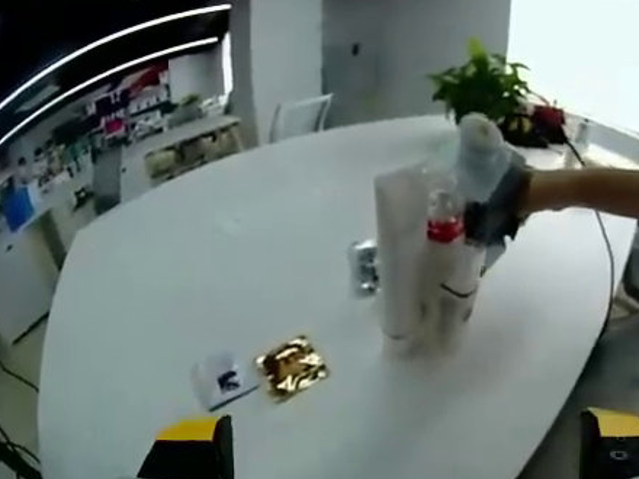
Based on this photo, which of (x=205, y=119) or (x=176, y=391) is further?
(x=205, y=119)

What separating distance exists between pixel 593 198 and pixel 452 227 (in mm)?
147

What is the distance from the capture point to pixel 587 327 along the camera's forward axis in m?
0.254

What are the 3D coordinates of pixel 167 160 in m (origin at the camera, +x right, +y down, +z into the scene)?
(-2.182, -1.151, 3.877)

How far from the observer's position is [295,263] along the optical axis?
449 millimetres

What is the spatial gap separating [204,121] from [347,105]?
1.486 metres

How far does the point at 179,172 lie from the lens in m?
3.762

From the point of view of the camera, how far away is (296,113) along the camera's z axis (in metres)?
1.257

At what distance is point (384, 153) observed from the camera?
883 mm

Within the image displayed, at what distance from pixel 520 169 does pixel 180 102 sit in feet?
16.588

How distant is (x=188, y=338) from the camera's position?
350 mm

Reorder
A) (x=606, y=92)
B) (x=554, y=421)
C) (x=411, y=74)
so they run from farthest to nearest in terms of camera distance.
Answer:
(x=411, y=74) → (x=606, y=92) → (x=554, y=421)

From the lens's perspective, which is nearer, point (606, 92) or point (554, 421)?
point (554, 421)

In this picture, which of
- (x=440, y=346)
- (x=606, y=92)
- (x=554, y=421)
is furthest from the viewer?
(x=606, y=92)

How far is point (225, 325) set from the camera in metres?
0.359

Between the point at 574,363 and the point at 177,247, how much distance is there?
64.8 cm

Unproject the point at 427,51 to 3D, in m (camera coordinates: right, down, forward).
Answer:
(0.796, -1.665, 2.191)

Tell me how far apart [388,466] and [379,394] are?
0.236 ft

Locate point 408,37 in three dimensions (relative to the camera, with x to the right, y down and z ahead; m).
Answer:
(0.646, -1.849, 2.251)

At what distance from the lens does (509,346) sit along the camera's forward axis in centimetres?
26.4

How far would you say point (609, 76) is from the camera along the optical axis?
115.0 centimetres

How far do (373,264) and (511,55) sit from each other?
2329mm

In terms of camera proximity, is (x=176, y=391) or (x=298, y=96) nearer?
(x=176, y=391)
